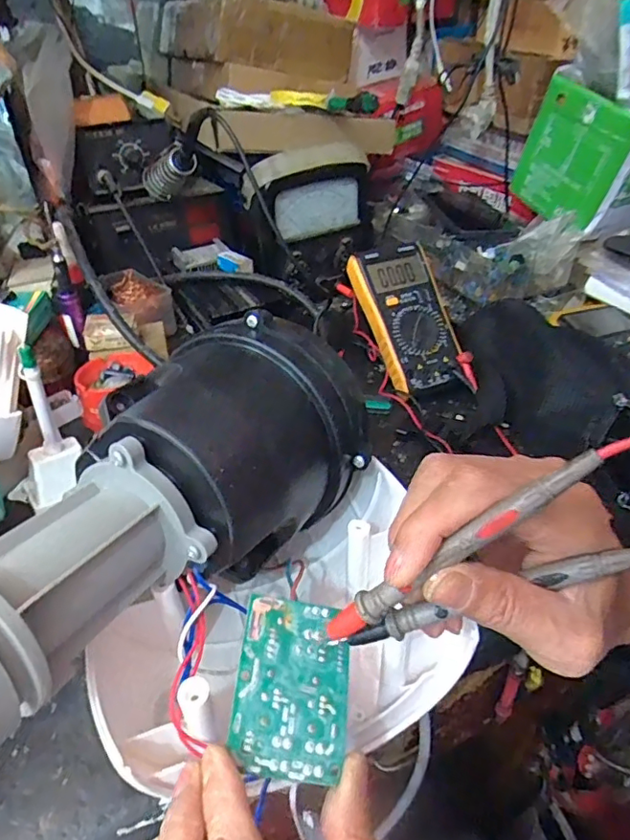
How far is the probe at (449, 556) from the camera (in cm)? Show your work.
Endpoints: (328, 638), (602, 449)
Physical size ≈ 12.7 cm
Size in the image = √((602 - 328)² + (638 - 449)²) = 333 px
Focal length ≈ 550 px
Distance = focal length × physical size / size in the image = 550 × 12.7 / 333 = 21.0 cm
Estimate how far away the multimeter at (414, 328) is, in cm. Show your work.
Endpoints: (379, 247), (434, 388)
Physical size ≈ 16.1 cm
Size in the image = √((434 - 379)² + (388 - 247)²) = 151 px
Distance = focal length × physical size / size in the image = 550 × 16.1 / 151 = 58.6 cm
